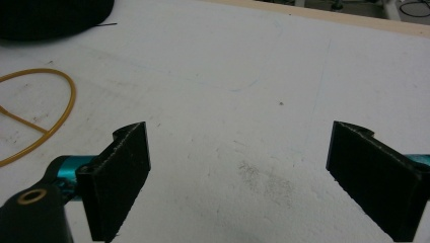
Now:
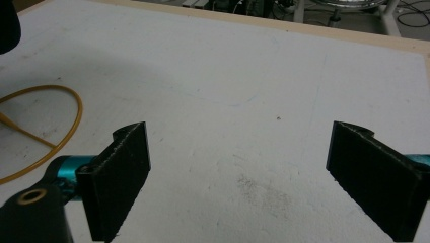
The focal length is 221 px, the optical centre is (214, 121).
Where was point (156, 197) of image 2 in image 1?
[153, 184]
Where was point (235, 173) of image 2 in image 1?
[236, 160]
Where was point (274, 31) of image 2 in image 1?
[276, 15]
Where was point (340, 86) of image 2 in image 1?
[345, 71]
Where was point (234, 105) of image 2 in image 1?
[235, 90]
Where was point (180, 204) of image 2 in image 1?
[178, 191]
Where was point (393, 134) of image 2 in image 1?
[401, 120]
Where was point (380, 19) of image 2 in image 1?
[383, 8]
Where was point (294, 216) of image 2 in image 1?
[297, 203]
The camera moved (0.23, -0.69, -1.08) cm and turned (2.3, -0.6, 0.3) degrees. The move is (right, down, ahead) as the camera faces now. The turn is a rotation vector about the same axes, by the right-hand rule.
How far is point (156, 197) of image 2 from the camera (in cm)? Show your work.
Match in image 1: (153, 184)
Lens distortion: small
Corrected for the turn = (153, 184) rotated by (-2.3, 0.6, -0.3) degrees = (155, 194)
Parallax in y = 194 - 197 = -3 px, too small to triangulate
Depth by eye ≈ 20.8 cm
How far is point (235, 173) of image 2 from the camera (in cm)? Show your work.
Match in image 1: (236, 160)
Lens distortion: small
Corrected for the turn = (236, 160) rotated by (-2.3, 0.6, -0.3) degrees = (239, 169)
Parallax in x = 239 - 235 = 4 px, too small to triangulate
Depth by eye ≈ 21.8 cm
